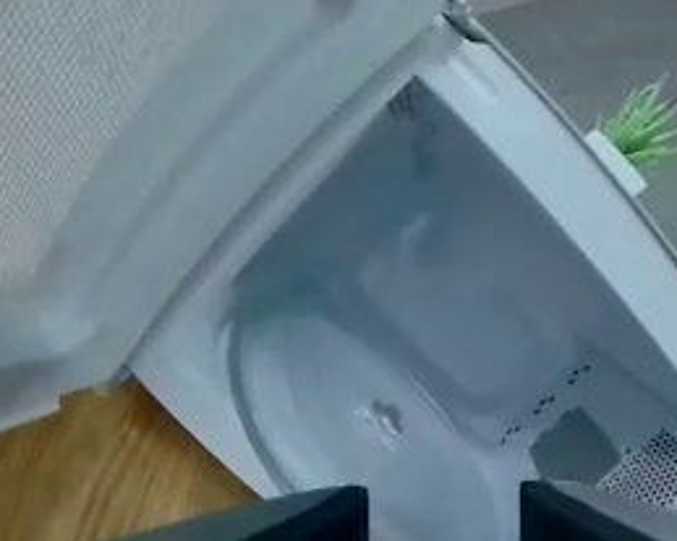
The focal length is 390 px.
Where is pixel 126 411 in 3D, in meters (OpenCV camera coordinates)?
(-0.116, 0.072, 0.202)

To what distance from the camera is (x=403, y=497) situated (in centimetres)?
23.6

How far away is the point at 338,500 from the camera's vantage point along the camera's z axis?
84 mm

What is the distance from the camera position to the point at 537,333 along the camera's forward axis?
39.4cm

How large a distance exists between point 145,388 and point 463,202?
0.326 m

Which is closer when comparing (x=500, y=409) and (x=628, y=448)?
(x=628, y=448)

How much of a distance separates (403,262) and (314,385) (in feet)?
0.650

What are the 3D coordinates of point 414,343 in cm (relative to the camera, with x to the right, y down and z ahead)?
(8.5, 8.4, 43.9)

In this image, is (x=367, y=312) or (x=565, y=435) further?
(x=367, y=312)

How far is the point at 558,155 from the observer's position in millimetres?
143

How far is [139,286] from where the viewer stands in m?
0.157

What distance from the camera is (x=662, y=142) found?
0.207 meters

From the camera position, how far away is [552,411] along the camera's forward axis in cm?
34.5

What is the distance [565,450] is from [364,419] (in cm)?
18.5

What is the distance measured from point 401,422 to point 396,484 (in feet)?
0.264

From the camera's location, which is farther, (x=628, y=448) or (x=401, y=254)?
(x=401, y=254)

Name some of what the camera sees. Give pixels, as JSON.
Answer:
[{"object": "clear glass turntable plate", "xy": [359, 437]}]

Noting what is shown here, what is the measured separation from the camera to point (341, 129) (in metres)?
0.161
